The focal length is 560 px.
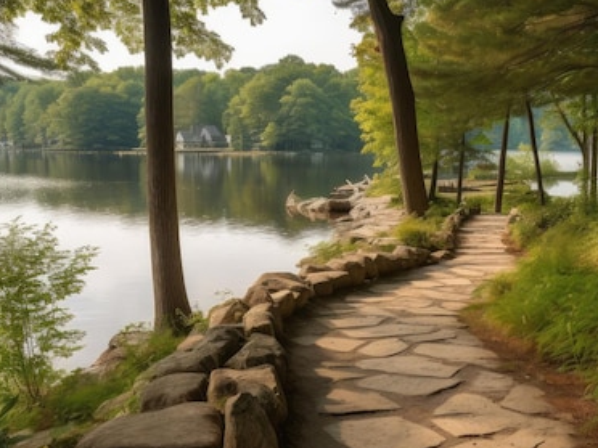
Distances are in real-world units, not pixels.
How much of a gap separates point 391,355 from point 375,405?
908mm

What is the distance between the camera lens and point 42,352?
6.71 metres

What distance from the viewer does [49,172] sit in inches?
1771

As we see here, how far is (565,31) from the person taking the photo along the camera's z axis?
8234 mm

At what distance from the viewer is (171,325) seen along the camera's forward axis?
7217mm

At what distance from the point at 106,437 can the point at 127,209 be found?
75.2 feet

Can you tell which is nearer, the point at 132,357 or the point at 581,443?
the point at 581,443

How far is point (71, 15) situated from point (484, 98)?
671 cm

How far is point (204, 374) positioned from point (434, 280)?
14.0 ft

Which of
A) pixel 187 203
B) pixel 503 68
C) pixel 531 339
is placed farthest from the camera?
pixel 187 203

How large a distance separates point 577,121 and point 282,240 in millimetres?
9733

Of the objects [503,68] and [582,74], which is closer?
[503,68]

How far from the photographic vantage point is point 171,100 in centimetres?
706

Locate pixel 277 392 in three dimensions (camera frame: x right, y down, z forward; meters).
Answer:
(-0.11, 0.91, 2.99)

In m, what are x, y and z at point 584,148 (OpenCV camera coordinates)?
(9.11, -2.41, 17.43)

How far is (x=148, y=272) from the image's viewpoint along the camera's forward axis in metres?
14.0

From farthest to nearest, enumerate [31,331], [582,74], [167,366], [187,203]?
[187,203], [582,74], [31,331], [167,366]

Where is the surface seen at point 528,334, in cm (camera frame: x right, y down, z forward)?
(178, 86, 419)

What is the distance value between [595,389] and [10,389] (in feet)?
19.8

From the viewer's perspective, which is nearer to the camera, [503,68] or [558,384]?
[558,384]

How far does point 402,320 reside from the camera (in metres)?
5.03

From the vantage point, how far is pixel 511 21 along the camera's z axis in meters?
8.26

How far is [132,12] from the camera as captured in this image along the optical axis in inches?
367
